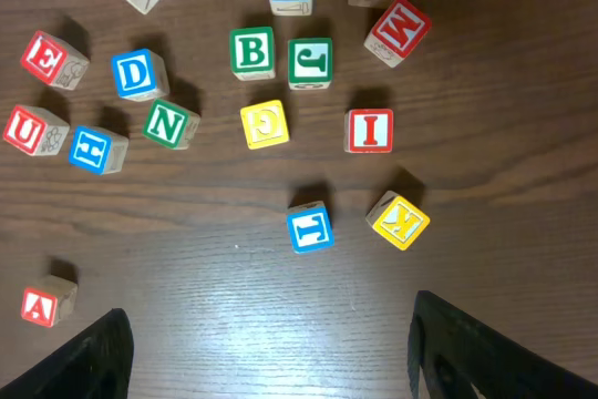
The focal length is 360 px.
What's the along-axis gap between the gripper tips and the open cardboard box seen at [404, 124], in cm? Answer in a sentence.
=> I'd need a view that shows the open cardboard box, and this one doesn't.
